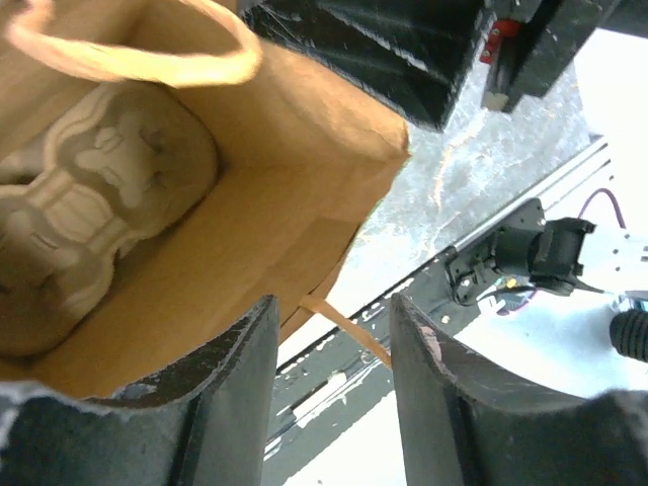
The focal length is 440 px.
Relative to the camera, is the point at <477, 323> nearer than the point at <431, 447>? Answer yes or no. no
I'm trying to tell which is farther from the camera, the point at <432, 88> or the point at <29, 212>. the point at <29, 212>
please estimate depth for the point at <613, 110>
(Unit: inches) 26.5 in
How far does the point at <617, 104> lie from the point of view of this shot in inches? 26.1 in
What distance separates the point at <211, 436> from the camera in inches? 2.7 in
